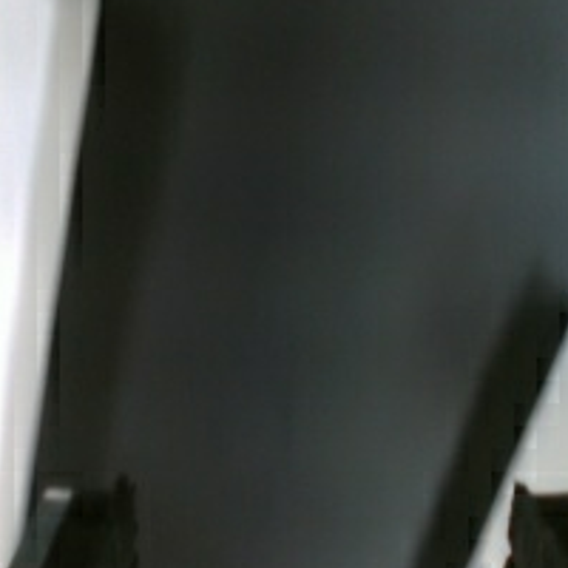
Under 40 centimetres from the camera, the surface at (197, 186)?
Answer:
Yes.
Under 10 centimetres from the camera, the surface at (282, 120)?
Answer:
No.
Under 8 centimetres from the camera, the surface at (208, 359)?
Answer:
No.
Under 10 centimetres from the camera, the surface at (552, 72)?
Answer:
No.
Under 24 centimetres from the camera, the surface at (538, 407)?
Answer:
Yes.
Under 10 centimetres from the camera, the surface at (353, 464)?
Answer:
No.
